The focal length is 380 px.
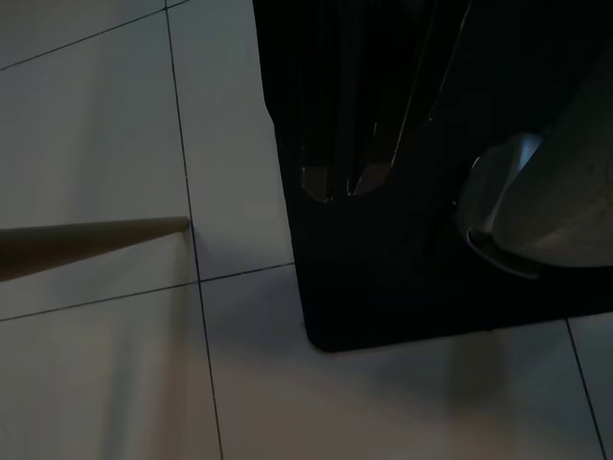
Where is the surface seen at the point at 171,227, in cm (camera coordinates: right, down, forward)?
(-20.7, -1.3, 58.4)

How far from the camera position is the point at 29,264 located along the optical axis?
1.035 ft

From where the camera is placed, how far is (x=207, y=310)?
0.63 meters

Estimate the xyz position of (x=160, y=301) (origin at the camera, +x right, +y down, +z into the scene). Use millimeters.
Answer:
(-250, 112, 646)

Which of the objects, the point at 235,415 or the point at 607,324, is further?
the point at 235,415

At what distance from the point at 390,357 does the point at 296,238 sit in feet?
0.76

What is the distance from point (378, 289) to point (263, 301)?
182 mm

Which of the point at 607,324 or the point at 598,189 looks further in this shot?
the point at 607,324

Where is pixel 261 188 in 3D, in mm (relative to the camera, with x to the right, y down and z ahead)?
(-76, -79, 631)

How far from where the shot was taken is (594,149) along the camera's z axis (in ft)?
0.47

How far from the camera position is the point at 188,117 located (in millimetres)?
680

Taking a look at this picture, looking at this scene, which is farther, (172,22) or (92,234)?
(172,22)

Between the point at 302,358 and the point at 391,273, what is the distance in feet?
0.62

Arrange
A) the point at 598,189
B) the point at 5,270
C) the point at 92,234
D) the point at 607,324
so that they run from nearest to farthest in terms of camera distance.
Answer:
the point at 598,189
the point at 5,270
the point at 92,234
the point at 607,324

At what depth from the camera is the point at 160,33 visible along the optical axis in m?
0.72

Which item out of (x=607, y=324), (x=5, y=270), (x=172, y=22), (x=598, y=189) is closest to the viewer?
(x=598, y=189)

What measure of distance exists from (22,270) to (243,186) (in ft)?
1.21

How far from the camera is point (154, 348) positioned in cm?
64.0

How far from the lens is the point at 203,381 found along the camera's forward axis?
2.018 feet

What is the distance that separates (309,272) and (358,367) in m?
0.16

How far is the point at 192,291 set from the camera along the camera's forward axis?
635 mm

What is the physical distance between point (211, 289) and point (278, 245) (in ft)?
0.44

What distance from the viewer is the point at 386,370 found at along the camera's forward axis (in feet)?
1.82
